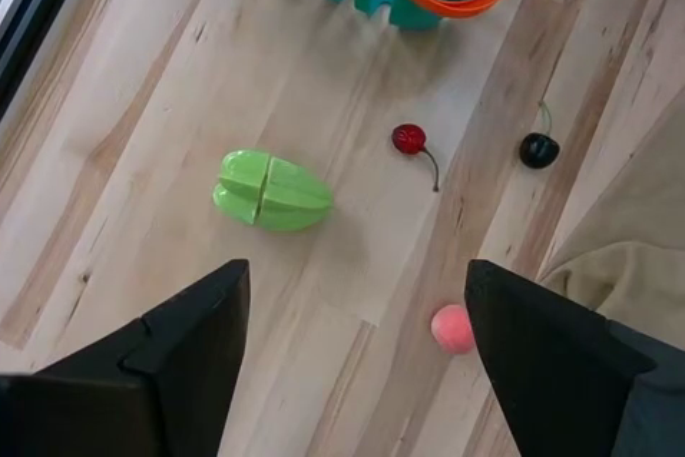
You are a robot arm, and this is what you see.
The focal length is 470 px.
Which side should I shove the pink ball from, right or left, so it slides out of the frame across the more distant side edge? Right.
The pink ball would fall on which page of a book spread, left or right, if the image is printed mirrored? Left.
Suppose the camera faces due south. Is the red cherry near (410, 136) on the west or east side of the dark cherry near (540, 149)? East.
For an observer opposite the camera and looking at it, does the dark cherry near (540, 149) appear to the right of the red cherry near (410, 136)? No.
